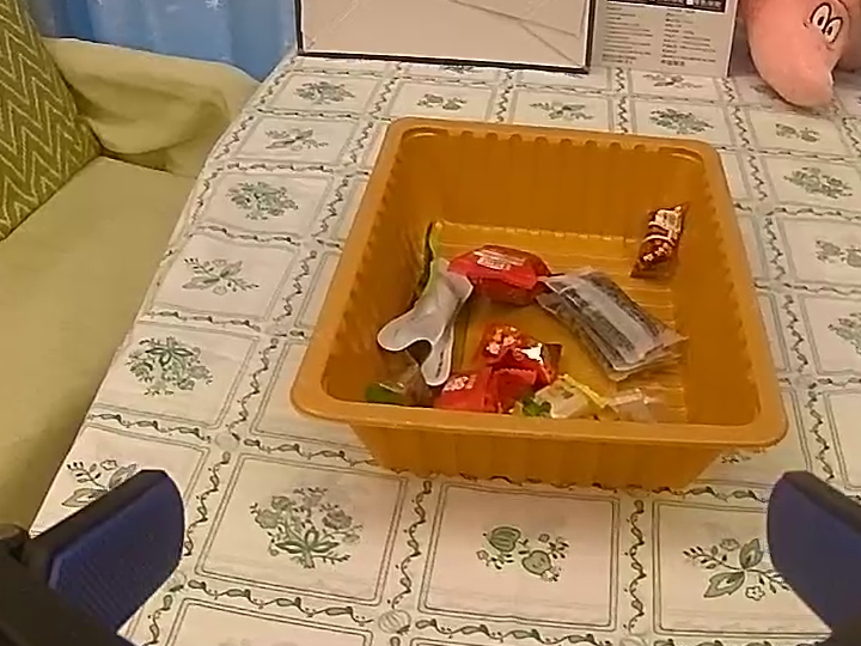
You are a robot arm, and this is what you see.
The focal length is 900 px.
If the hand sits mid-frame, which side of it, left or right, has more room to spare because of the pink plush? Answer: Left.
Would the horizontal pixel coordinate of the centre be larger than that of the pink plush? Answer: No.
